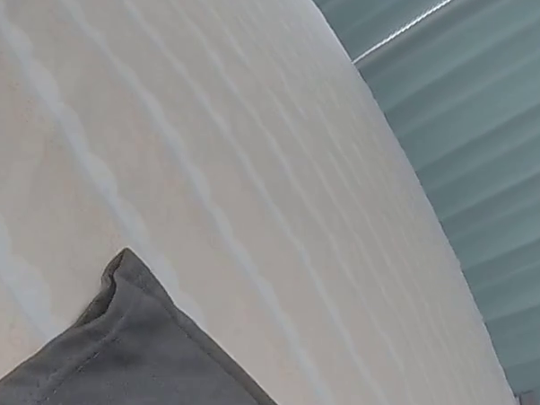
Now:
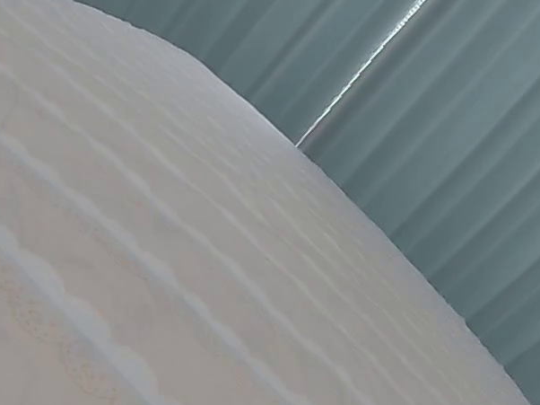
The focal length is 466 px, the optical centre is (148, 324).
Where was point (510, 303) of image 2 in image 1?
[508, 268]
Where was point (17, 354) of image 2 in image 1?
[136, 146]
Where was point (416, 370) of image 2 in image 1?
[395, 272]
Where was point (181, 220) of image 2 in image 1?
[241, 96]
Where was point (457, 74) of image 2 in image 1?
[523, 41]
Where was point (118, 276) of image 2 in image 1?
[195, 120]
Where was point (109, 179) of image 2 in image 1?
[196, 52]
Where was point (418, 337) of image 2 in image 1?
[406, 252]
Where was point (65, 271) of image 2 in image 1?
[164, 107]
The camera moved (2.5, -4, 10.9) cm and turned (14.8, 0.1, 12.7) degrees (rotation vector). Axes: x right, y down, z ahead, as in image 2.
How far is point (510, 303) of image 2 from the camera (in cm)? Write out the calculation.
Same point in image 1: (508, 268)
Lens distortion: too large to triangulate
Estimated depth ≈ 122.8 cm
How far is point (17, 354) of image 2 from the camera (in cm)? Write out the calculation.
Same point in image 1: (136, 146)
Lens distortion: too large to triangulate
Estimated depth ≈ 16.2 cm
